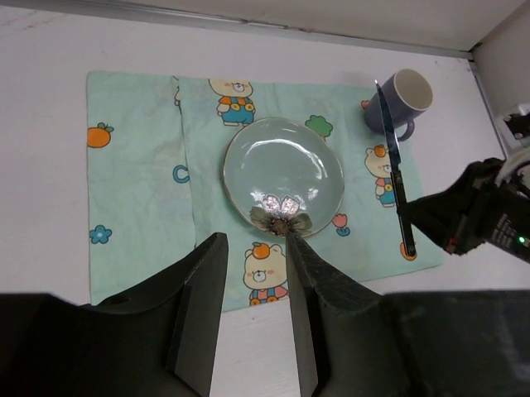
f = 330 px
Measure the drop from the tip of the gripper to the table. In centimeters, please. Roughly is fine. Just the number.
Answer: 31
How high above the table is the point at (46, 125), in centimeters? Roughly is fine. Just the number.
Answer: 0
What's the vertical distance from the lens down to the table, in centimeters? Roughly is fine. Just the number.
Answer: 45
